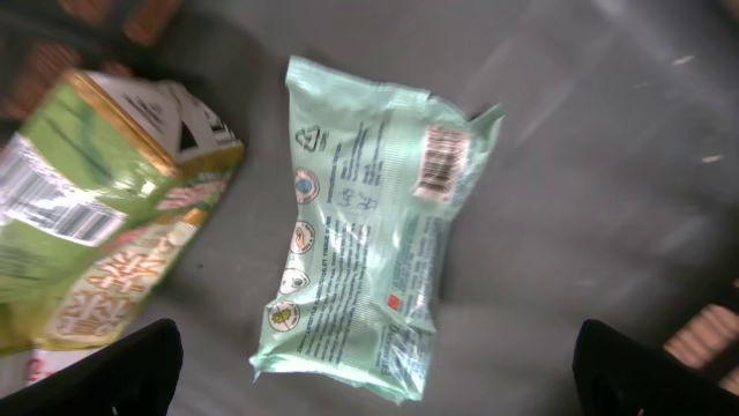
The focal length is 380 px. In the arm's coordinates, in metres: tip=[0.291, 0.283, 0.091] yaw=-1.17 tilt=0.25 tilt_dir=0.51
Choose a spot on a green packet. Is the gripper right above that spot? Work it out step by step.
Green packet: at (390, 150)
Going straight down, the gripper lands at: (371, 267)
Gap right in the picture ≈ 0.007 m
Gap up in the picture ≈ 0.045 m
Picture right, in the arm's axes = (cos(yaw), sin(yaw)) = (cos(-1.17), sin(-1.17)) = (0.390, -0.921)
Picture up, in the arm's axes = (-sin(yaw), cos(yaw)) = (0.921, 0.390)
Move = gap right × picture right + gap up × picture up = 0.007 × (0.390, -0.921) + 0.045 × (0.921, 0.390) = (0.044, 0.011) m
New position = tip + move = (0.291, 0.283) + (0.044, 0.011) = (0.335, 0.294) m
Length of the move = √(0.044² + 0.011²) = 0.045 m
Lined up (within 0.02 m)? 0.045 ≥ 0.02, so no
